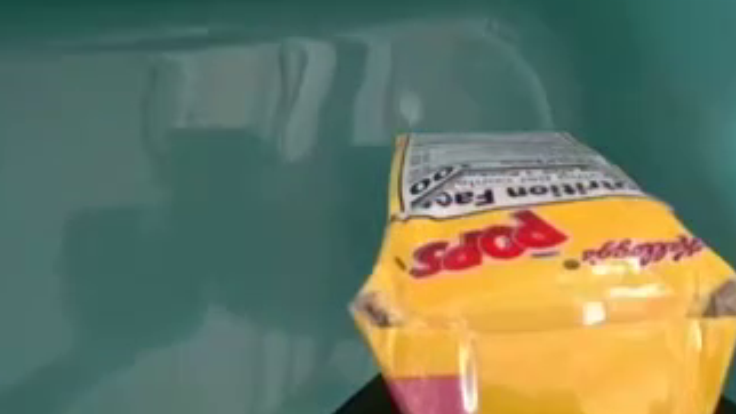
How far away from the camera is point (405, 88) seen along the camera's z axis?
0.742 feet

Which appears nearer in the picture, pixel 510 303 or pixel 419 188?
pixel 510 303

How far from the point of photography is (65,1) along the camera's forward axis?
0.20 m

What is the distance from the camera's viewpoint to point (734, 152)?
0.17 metres

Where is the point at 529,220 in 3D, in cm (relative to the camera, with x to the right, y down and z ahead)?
(1.7, 0.1, 7.7)

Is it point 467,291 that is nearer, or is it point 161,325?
point 467,291

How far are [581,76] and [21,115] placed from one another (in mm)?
156

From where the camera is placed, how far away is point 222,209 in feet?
0.72

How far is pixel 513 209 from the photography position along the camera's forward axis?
0.265 ft

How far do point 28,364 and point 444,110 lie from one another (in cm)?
13.6

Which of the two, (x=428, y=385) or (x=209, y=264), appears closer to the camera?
(x=428, y=385)

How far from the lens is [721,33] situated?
0.16 metres

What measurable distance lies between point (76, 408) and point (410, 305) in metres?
0.17

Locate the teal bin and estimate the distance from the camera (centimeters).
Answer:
(190, 179), 21.7 centimeters

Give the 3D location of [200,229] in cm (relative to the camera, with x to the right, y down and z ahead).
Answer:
(-4.7, 0.7, 21.8)

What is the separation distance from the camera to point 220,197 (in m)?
0.22

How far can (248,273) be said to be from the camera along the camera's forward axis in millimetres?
221
